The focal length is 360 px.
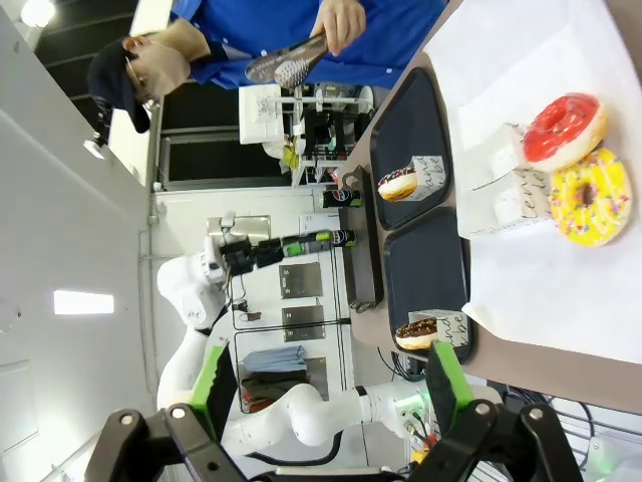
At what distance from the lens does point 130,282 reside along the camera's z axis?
3.123 metres

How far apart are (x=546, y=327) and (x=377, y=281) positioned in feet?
1.972

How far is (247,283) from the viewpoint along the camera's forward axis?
3505 millimetres

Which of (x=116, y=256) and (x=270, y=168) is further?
(x=270, y=168)

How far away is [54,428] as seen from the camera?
167.4cm

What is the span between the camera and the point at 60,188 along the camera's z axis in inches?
83.13

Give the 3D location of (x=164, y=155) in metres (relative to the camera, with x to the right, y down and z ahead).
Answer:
(-1.754, -1.034, 3.693)

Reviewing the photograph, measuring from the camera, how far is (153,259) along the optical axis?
357.3 cm

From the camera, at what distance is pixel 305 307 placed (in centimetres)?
356.9

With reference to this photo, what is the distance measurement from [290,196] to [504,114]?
357.2 centimetres

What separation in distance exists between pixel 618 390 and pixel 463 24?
0.503m

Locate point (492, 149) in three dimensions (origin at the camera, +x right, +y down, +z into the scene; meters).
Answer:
(0.193, -0.112, 0.370)

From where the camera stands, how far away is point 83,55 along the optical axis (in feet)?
9.579

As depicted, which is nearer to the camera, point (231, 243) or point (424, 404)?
point (231, 243)

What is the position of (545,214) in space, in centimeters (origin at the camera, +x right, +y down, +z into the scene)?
(23.3, -3.5, 32.8)

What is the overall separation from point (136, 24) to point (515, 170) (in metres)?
4.135

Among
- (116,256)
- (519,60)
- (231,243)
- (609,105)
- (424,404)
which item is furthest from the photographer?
(116,256)

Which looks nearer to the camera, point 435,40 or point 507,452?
point 507,452

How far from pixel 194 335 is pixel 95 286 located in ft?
7.406

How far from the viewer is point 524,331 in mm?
369

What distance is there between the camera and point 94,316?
7.989ft

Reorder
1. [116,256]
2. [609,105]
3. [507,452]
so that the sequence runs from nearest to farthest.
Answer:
[507,452]
[609,105]
[116,256]

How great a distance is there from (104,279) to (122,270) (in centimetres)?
33.0
